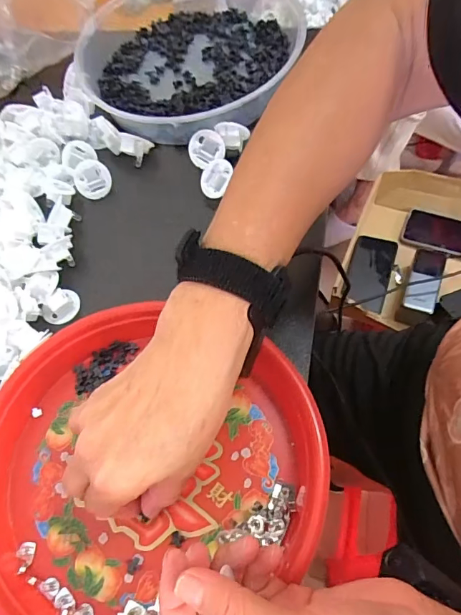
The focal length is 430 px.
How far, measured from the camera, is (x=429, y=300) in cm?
72.7

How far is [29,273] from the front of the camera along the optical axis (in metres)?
0.368

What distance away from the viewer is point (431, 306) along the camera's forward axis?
0.726 m

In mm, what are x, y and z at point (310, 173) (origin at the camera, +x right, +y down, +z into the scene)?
(42, -68, 241)

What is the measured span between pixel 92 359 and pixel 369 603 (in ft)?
0.838

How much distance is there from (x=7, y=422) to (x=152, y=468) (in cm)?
16.0

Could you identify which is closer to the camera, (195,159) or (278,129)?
(278,129)

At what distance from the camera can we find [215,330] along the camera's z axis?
0.216 metres

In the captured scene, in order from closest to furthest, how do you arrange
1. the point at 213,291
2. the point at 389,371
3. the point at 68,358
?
the point at 213,291, the point at 68,358, the point at 389,371

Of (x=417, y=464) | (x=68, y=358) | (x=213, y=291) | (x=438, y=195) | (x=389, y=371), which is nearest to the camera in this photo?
(x=213, y=291)

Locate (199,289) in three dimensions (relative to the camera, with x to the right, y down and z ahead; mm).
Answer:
(-16, -7, 228)

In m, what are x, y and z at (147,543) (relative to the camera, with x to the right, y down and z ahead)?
(-0.056, 0.160, 0.267)

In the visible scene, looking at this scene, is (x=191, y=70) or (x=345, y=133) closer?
(x=345, y=133)

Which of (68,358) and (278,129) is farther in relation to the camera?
(68,358)

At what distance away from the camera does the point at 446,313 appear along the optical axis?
2.350 ft

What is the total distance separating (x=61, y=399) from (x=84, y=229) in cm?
16.8

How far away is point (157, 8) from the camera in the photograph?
1038 mm

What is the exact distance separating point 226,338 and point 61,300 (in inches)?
8.06

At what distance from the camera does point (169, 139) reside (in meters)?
0.459

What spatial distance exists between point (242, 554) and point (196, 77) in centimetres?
47.2

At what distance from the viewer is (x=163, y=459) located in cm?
21.6

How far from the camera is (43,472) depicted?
0.987 feet

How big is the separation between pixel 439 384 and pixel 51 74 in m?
0.554
